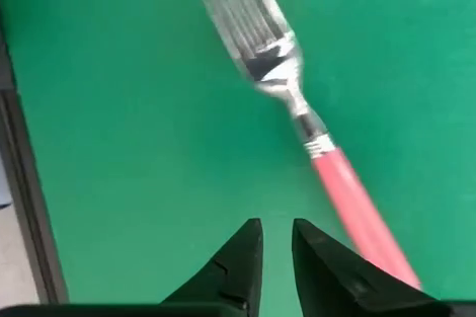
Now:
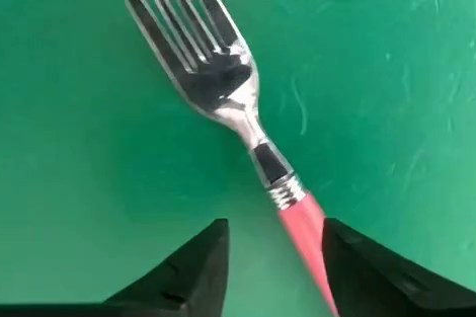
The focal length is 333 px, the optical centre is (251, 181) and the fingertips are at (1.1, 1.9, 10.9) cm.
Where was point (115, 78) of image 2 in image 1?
[197, 67]
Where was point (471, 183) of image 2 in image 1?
[472, 144]
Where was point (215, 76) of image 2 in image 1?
[269, 59]
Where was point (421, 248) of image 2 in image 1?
[428, 197]
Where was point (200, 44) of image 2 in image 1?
[261, 34]
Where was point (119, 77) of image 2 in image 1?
[199, 66]
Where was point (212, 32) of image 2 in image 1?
[269, 27]
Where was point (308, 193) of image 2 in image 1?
[338, 148]
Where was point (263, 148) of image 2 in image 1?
[303, 112]
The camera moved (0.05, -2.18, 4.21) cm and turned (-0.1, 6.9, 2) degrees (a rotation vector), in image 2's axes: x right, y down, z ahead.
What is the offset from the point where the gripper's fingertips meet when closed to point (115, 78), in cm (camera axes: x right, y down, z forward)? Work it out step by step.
Same point in image 1: (197, 67)
Lens distortion: small
With the camera's turn undone = (197, 67) rotated by (0.1, -6.9, -2) degrees = (151, 66)
Disparity in x = 151 - 115 = 36 px
Pixels from centre = 151 - 251 = -100 px
Depth = (focal length · move right - pixels from centre · move ahead) / disparity = (333 · 0.05 - (-100) · 4.21) / 36 = (16.65 - (-421)) / 36 = 437.65 / 36 = 12.2 cm
Right of the camera = (x - centre x) · depth / focal length = (115 - 251) · 12.2 / 333 = -5.0 cm
Down from the camera = (y - centre y) · depth / focal length = (78 - 181) · 12.2 / 333 = -3.8 cm
From the fingertips = (right, down, depth) - fingertips = (-5.0, -3.8, 12.2) - (1.1, 1.9, 10.9) = (-6.1, -5.7, 1.3) cm
Would closing now pinch that exact spot? no
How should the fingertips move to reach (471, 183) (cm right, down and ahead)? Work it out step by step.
Same point in image 1: (472, 144)
Lens distortion: small
With the camera's turn undone = (472, 144) rotated by (0.1, -6.9, -2) degrees = (417, 139)
Disparity in x = 417 - 471 = -54 px
Pixels from centre = 417 - 251 = 166 px
Depth = (focal length · move right - pixels from centre · move ahead) / disparity = (333 · 0.05 - 166 · 4.21) / (-54) = (16.65 - 698.86) / (-54) = -682.21 / (-54) = 12.6 cm
Right of the camera = (x - centre x) · depth / focal length = (471 - 251) · 12.6 / 333 = 8.3 cm
Down from the camera = (y - centre y) · depth / focal length = (183 - 181) · 12.6 / 333 = 0.1 cm
From the fingertips = (right, down, depth) - fingertips = (8.3, 0.1, 12.6) - (1.1, 1.9, 10.9) = (7.2, -1.8, 1.7) cm
Would closing now pinch that exact spot? no
